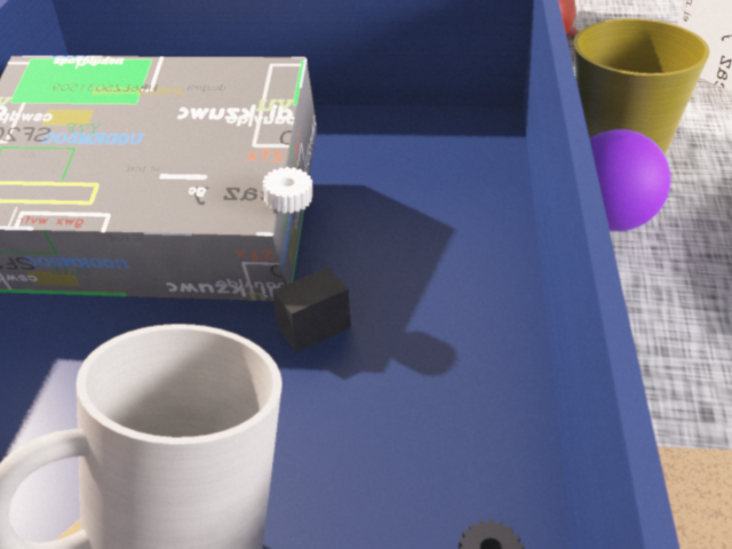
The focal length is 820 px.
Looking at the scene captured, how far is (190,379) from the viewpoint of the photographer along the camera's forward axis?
1.149ft

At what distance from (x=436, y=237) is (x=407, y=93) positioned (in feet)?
0.595

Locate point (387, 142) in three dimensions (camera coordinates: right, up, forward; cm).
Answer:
(1.7, 10.4, 64.4)

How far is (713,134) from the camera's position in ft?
2.098

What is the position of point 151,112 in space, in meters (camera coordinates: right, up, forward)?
(-0.136, 0.102, 0.518)

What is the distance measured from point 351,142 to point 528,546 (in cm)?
36.6

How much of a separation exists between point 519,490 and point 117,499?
195 millimetres

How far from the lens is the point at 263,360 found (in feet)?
1.073

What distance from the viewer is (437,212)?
57.1cm

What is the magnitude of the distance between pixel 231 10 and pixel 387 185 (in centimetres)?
19.4

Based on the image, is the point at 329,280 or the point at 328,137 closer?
the point at 329,280

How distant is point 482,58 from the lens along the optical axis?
653mm

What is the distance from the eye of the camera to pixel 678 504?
0.354 m

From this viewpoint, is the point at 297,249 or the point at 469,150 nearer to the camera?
the point at 297,249

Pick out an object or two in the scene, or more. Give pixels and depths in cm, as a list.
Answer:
- mug (154, 471): 28.1 cm
- ball (630, 177): 50.4 cm
- box (132, 177): 48.5 cm
- cup (631, 92): 54.9 cm

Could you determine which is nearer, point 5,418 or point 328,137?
point 5,418

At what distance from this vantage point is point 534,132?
22.89 inches

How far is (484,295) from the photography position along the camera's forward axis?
503 mm
